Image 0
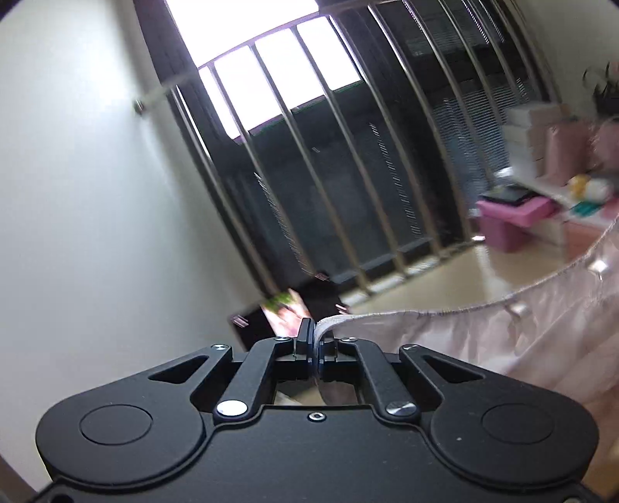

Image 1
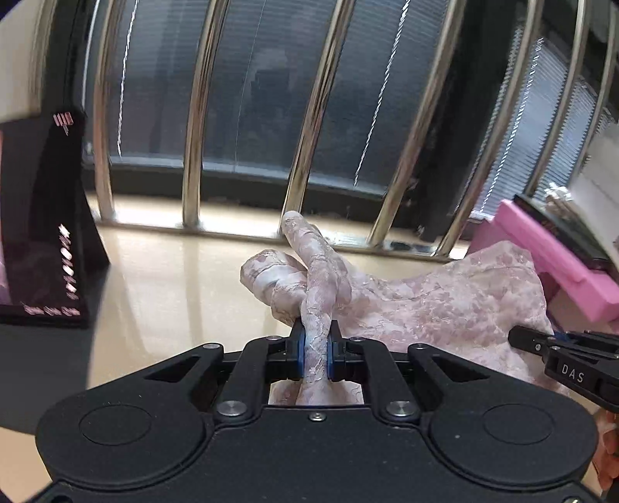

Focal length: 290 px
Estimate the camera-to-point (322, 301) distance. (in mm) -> 145 mm.
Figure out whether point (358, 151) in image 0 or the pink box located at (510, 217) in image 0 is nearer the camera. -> The pink box located at (510, 217) in image 0.
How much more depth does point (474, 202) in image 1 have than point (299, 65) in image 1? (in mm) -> 129 mm.
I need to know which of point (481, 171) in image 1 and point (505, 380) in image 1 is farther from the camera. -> Point (481, 171) in image 1.
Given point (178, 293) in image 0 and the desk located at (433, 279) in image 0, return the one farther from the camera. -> The desk located at (433, 279) in image 0.
